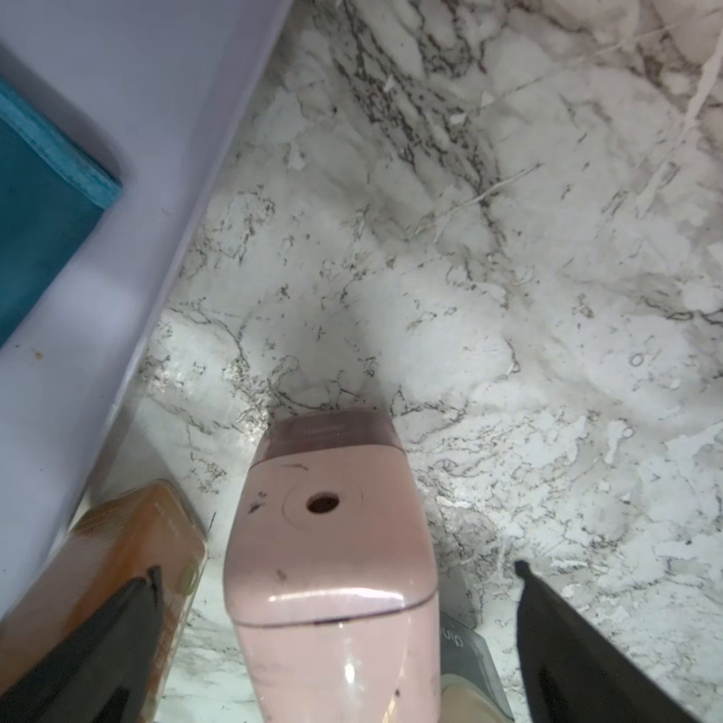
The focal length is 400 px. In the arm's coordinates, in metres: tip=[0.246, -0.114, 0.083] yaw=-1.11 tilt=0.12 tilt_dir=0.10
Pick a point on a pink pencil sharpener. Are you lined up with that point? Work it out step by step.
Pink pencil sharpener: pixel (328, 576)
Spot straight below the gripper: (328, 596)
Offset right in the picture ~ 0.000 m
Offset up in the picture ~ 0.006 m
Picture right, in the arm's axes = (cos(yaw), sin(yaw)) = (cos(-1.11), sin(-1.11)) = (0.445, -0.896)
Picture up, in the arm's axes = (-sin(yaw), cos(yaw)) = (0.896, 0.445)
Move = offset right * picture right + offset up * picture up = 0.000 * (0.445, -0.896) + 0.006 * (0.896, 0.445) = (0.005, 0.003) m
Target = tip + move = (0.246, -0.114) + (0.005, 0.003) = (0.251, -0.111) m
Length of the move = sqrt(0.005**2 + 0.003**2) = 0.006 m
Lined up (within 0.02 m)? 0.006 < 0.02, so yes
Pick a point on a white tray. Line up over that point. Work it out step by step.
White tray: pixel (140, 73)
Spot straight below the gripper: (328, 596)
Offset right in the picture ~ -0.054 m
Offset up in the picture ~ 0.117 m
Picture right, in the arm's axes = (cos(yaw), sin(yaw)) = (cos(-1.11), sin(-1.11)) = (0.445, -0.896)
Picture up, in the arm's axes = (-sin(yaw), cos(yaw)) = (0.896, 0.445)
Move = offset right * picture right + offset up * picture up = -0.054 * (0.445, -0.896) + 0.117 * (0.896, 0.445) = (0.081, 0.100) m
Target = tip + move = (0.246, -0.114) + (0.081, 0.100) = (0.327, -0.014) m
Length of the move = sqrt(0.081**2 + 0.100**2) = 0.129 m
Lined up before moving (within 0.02 m)? 0.129 >= 0.02, so no
